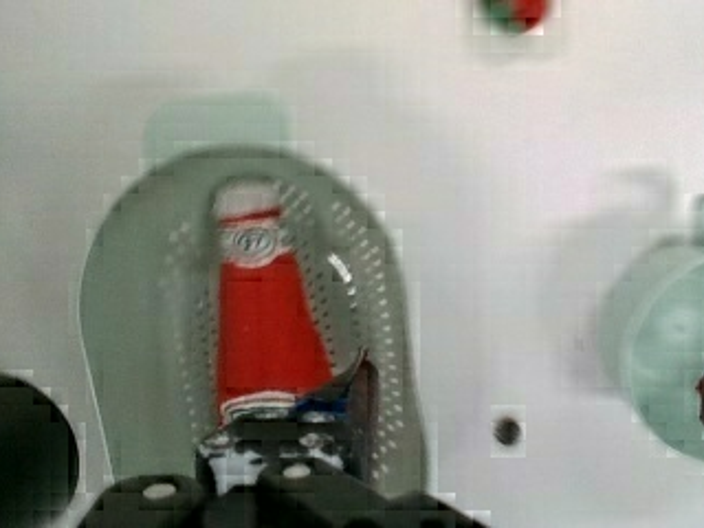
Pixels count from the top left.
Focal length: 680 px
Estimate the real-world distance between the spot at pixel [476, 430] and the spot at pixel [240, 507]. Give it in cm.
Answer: Somewhere around 30.9 centimeters.
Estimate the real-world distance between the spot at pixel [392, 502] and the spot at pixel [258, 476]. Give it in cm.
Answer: Somewhere around 2.7 centimeters.
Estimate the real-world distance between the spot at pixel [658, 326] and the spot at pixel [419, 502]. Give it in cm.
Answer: Somewhere around 34.5 centimeters.
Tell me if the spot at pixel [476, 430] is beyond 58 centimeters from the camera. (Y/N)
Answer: N.
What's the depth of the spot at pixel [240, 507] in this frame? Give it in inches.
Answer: It's 4.1 inches away.
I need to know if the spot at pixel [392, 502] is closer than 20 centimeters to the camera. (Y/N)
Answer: Y.
